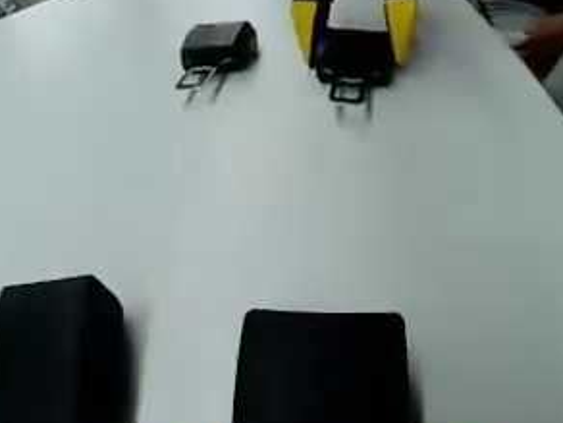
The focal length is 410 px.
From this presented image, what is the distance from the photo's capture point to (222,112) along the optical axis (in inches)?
9.50

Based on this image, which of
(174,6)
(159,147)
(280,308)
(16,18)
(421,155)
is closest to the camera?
(280,308)

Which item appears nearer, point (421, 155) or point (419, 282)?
point (419, 282)

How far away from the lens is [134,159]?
22.1 cm

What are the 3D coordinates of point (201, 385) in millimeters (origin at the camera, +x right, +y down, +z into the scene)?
(-29, 60, 132)

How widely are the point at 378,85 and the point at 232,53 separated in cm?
10.1

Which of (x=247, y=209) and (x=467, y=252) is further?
(x=247, y=209)

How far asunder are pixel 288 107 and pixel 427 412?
7.18 inches

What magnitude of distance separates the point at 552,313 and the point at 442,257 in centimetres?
5.3

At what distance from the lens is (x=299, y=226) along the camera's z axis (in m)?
0.176

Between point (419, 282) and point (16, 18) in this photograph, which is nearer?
point (419, 282)

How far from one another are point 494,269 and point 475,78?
6.37 inches

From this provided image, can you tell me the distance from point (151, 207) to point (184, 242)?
0.102 feet

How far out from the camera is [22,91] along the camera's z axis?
1.051 ft

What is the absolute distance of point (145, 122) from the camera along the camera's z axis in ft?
0.804

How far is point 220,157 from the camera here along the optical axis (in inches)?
8.39

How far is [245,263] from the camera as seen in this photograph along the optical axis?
0.543ft

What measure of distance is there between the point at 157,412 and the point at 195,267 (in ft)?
0.204

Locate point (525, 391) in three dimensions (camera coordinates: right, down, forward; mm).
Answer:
(85, 63, 115)

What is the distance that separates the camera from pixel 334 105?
0.236 metres

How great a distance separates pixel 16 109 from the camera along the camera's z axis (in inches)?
11.66

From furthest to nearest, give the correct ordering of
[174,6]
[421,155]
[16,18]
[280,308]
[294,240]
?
[16,18] → [174,6] → [421,155] → [294,240] → [280,308]

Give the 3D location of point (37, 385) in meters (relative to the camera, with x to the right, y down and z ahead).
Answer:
(-0.081, 0.055, 0.108)
